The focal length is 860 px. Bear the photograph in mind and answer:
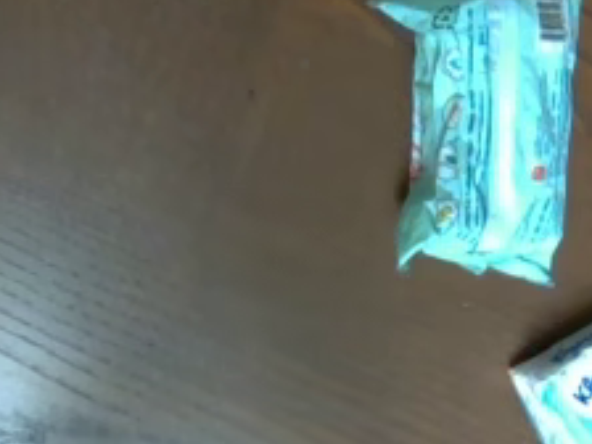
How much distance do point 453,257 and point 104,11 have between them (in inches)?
6.34

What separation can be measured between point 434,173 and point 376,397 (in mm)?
101

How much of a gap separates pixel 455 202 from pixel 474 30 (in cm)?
6.1

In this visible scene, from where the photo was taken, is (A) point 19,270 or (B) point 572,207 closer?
(A) point 19,270

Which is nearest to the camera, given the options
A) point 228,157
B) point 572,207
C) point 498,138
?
point 498,138

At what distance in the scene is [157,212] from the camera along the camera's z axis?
34.0cm

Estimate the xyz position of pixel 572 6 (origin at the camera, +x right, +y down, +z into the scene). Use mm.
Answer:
(99, -77, 330)

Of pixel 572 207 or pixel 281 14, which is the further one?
pixel 572 207

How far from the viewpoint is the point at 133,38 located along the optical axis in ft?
1.085

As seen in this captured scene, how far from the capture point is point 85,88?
0.330 m

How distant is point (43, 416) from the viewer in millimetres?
342

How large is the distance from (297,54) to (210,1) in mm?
39

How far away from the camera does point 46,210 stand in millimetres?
333

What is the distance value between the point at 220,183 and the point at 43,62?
3.21 inches

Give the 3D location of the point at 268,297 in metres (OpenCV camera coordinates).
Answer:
(-0.012, 0.031, 0.351)

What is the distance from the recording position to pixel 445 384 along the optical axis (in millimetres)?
367

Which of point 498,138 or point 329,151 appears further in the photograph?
point 329,151

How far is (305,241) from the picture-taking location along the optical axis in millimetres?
350

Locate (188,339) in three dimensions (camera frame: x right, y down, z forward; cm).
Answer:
(-4.4, 4.8, 34.8)

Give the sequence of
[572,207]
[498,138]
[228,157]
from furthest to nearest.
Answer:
[572,207], [228,157], [498,138]

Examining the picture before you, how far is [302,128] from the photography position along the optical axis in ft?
1.131

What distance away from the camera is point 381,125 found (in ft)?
1.147

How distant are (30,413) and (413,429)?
16.2 cm
